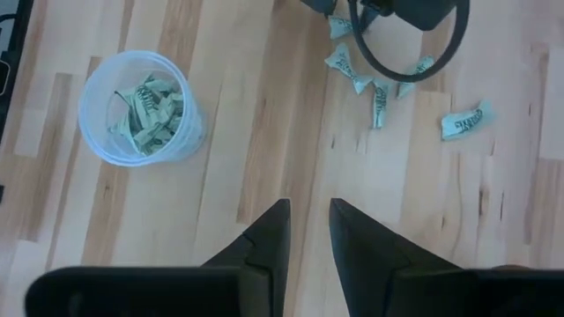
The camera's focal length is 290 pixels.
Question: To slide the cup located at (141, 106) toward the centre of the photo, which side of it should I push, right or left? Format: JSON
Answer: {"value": "left"}

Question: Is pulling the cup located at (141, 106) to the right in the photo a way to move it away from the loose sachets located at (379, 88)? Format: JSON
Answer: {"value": "no"}

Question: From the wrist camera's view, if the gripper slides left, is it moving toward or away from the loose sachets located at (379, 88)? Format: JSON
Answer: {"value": "away from"}

